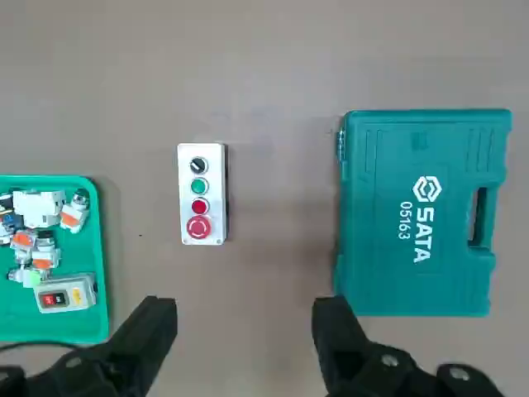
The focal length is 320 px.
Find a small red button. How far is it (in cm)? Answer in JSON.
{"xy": [199, 206], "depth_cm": 52.0}
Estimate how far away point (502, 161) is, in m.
0.494
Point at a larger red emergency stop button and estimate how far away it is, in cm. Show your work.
Pixel: (199, 227)
Edge pixels: (187, 227), (210, 227)
Size in pixels = 210 - 187 = 23 px
Physical size: about 3.8 cm
Depth = focal length * physical size / size in pixels = 320 * 3.8 / 23 = 52.9 cm
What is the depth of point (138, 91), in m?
0.567
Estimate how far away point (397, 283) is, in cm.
53.3
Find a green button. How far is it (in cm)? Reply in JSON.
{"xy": [199, 185], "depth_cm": 51.5}
